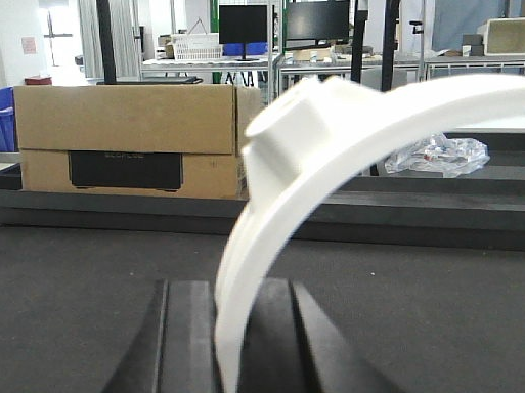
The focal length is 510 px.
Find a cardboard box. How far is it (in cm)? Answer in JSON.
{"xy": [167, 140], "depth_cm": 98.0}
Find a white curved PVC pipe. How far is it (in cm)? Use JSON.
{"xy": [323, 132], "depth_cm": 8.3}
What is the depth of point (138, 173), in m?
1.011
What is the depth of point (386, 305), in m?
0.738
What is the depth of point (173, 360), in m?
0.083
